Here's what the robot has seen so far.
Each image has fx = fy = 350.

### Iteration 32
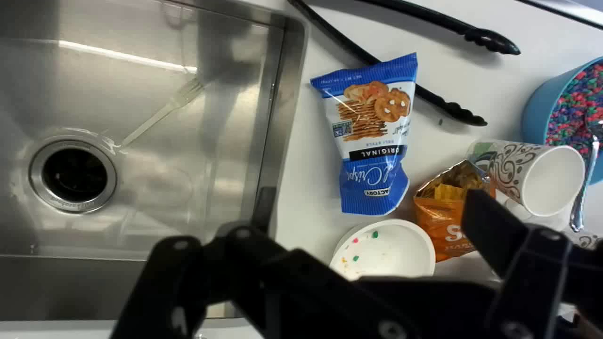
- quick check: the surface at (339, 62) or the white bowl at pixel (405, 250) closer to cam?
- the surface at (339, 62)
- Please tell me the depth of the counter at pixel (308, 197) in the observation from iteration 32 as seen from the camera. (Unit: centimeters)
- 45.6cm

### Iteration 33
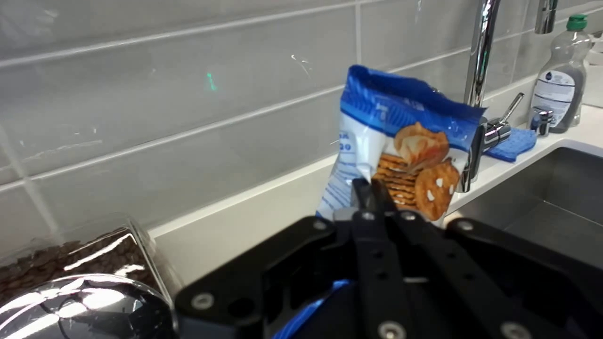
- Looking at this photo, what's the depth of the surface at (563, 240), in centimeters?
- 72.4cm
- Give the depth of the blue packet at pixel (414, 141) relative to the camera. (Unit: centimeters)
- 16.7cm
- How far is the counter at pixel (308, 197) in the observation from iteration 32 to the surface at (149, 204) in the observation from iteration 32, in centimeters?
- 30.1cm
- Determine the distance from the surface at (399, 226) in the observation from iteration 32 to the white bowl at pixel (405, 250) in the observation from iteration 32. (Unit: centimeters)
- 6.9cm
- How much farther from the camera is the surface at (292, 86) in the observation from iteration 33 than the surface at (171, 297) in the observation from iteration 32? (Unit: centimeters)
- 36.3cm
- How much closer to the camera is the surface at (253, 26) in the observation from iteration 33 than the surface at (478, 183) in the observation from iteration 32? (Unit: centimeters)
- 6.2cm
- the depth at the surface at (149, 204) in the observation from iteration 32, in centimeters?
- 58.9cm
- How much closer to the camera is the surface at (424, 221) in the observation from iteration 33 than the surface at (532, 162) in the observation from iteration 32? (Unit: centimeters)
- 25.7cm
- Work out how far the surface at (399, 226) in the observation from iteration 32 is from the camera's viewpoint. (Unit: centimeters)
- 44.0cm
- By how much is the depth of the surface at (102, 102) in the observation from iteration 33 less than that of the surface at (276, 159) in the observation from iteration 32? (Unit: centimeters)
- 14.4cm
